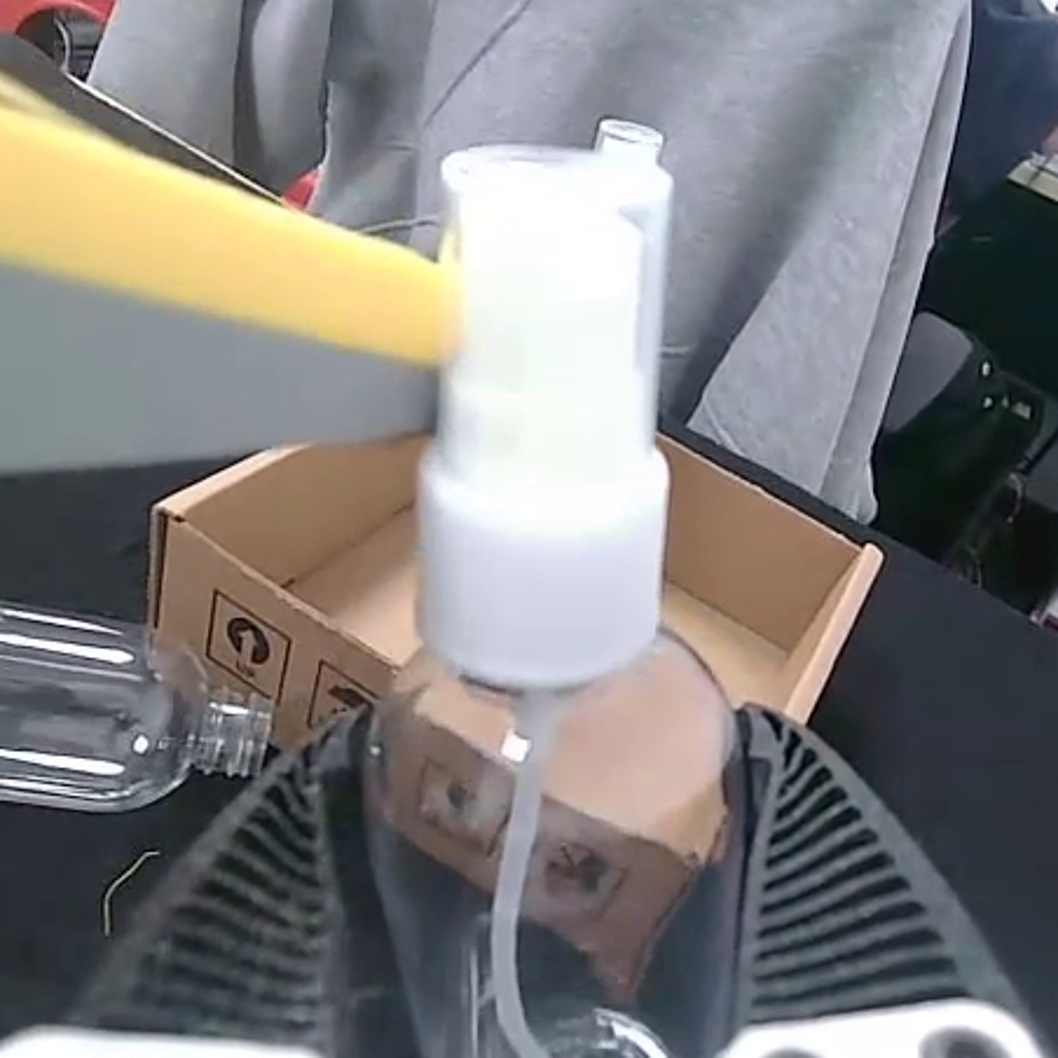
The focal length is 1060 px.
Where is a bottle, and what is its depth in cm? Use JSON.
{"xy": [17, 703], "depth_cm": 23.3}
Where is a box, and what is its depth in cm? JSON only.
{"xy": [282, 560], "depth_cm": 30.3}
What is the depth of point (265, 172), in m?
0.680
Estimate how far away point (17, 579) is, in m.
0.289
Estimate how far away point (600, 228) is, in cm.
7.7
